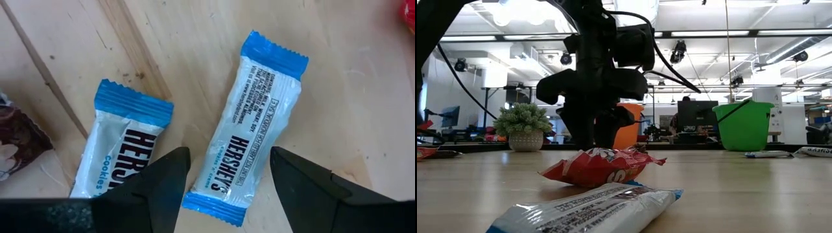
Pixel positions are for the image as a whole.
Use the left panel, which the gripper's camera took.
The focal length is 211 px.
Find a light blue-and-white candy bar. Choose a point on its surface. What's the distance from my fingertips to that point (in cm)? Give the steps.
Where the fingertips would meet: pixel (228, 155), depth ≈ 11.0 cm
Light blue-and-white candy bar: pixel (249, 155), depth ≈ 9.7 cm
Ahead = object depth − fingertip depth = 9.7 − 11.0 = -1.3 cm
Right of the fingertips ≈ 0.9 cm
Down from the fingertips ≈ -0.2 cm
Total distance = √(ahead² + right² + down²) = √((-1.3)² + 0.9² + (-0.2)²) = 1.6 cm
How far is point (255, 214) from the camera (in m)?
0.12
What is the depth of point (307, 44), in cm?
10.5
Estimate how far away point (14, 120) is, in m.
0.08
